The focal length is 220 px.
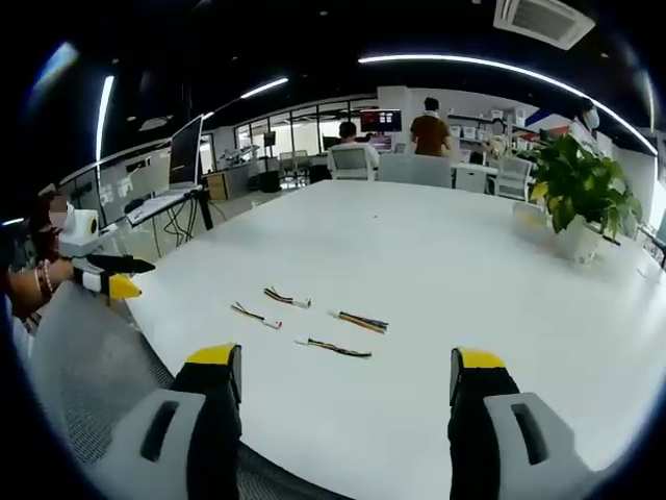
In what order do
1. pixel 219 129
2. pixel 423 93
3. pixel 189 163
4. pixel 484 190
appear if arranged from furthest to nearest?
pixel 219 129 > pixel 423 93 > pixel 484 190 > pixel 189 163

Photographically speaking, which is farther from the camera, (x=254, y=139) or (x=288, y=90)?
(x=254, y=139)

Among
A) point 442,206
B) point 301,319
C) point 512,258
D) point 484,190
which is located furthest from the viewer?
point 484,190

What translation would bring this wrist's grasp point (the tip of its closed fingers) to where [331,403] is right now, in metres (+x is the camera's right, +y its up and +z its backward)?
(-0.021, -0.093, -0.053)

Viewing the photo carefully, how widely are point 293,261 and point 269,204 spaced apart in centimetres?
52.2

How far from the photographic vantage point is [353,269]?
396mm

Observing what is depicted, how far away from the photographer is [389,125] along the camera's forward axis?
9.918 ft

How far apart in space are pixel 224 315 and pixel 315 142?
6255mm

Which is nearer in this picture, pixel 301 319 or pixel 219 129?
pixel 301 319

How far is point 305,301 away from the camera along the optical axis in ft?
1.066

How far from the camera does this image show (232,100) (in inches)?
161.51

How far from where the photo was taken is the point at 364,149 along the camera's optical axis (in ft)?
7.254

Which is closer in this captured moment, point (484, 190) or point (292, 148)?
point (484, 190)

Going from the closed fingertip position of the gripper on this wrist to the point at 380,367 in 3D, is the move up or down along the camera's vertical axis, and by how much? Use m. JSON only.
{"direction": "down", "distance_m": 0.070}

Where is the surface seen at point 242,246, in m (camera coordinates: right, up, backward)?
(-0.245, 0.017, -0.513)

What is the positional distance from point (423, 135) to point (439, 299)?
247.2 centimetres

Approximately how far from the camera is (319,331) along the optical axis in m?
0.270

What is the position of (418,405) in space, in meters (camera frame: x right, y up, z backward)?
(0.076, -0.149, -0.168)

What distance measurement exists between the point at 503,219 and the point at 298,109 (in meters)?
6.408

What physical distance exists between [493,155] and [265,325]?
456.2 cm

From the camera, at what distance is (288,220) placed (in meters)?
0.666

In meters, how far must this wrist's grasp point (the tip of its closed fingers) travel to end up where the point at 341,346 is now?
0.133

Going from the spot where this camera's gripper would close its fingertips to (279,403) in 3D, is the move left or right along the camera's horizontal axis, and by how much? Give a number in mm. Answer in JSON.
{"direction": "left", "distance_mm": 74}

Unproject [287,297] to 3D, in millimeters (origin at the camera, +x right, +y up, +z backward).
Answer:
(-84, -69, -335)

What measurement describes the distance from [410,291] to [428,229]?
0.270 metres

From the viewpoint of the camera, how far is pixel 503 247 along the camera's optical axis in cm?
43.2

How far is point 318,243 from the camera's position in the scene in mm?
501
